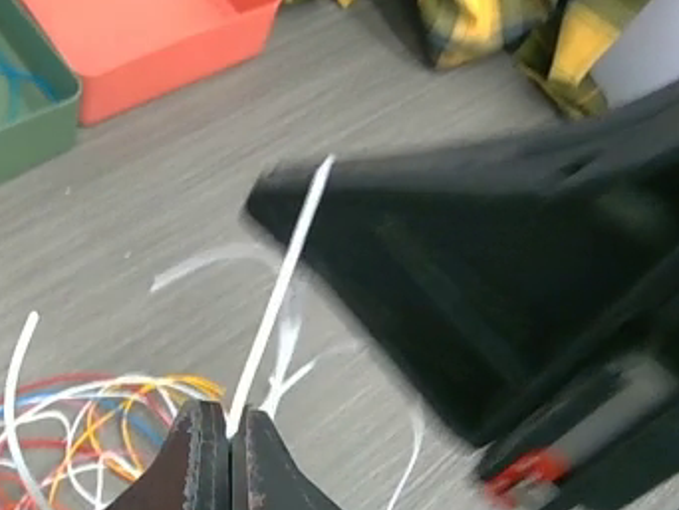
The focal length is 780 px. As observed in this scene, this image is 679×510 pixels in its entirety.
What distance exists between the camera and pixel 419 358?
0.605 ft

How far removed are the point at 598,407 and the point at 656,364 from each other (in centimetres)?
1.3

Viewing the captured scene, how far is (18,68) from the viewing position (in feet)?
1.851

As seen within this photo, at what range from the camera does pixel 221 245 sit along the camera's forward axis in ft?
1.820

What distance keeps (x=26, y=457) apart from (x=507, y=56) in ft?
1.788

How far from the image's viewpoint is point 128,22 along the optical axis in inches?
24.46

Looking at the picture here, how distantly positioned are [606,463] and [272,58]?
0.555 m

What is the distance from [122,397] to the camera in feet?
1.556

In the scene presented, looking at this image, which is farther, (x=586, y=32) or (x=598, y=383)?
(x=586, y=32)

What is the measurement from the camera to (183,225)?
0.552 metres

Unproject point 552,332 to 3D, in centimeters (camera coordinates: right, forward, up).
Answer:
(4.3, 16.6, -1.6)

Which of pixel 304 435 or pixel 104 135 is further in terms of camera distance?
pixel 104 135

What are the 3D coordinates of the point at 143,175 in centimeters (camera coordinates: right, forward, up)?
(-14.2, 56.1, 5.8)

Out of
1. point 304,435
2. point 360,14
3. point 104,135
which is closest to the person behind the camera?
point 304,435

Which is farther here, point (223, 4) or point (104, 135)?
point (223, 4)

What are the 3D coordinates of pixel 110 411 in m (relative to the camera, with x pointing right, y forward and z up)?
(-0.143, 0.468, -0.097)

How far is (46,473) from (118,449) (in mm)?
45

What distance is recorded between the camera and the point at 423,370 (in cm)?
18.3

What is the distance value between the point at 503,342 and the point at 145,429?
348 mm

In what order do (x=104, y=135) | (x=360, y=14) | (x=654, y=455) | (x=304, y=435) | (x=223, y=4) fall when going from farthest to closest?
(x=360, y=14)
(x=223, y=4)
(x=104, y=135)
(x=304, y=435)
(x=654, y=455)

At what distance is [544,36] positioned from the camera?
71.8 cm

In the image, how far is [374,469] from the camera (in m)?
0.513
